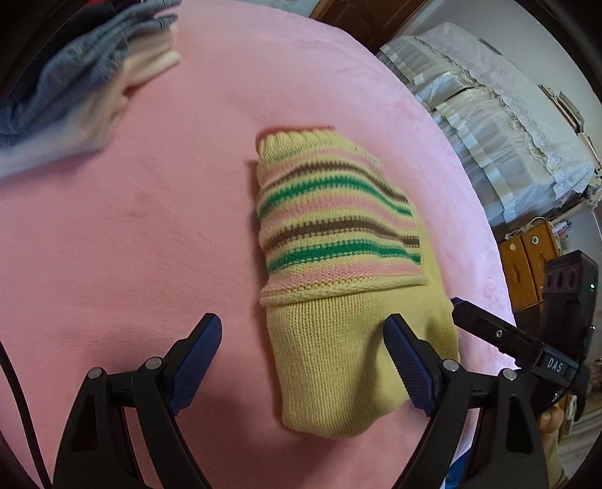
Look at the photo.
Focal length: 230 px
Query: What is the depth value of the spot at pixel (358, 280)? Roughly is fine.
Result: The spot at pixel (358, 280) is at a depth of 12 cm.
Query: Report the depth value at the spot at pixel (220, 240). Roughly is fine.
Result: The distance from the camera to the spot at pixel (220, 240) is 16 cm.
Query: I'm trying to figure out if the spot at pixel (470, 365) or the spot at pixel (123, 179) is closer to the camera. Which?
Result: Of the spot at pixel (470, 365) and the spot at pixel (123, 179), the lower depth value goes to the spot at pixel (123, 179).
Query: Camera-to-spot at pixel (277, 400) range? Roughly is fine.
Result: The estimated depth of the spot at pixel (277, 400) from the camera is 13 cm.
Query: what depth is the spot at pixel (240, 428) at
Roughly is fine.
Result: Along the camera's viewing axis, the spot at pixel (240, 428) is 12 cm out.
Query: How far does the camera sit from the spot at pixel (119, 130)? Roughly is fine.
Result: The camera sees the spot at pixel (119, 130) at a depth of 16 cm.
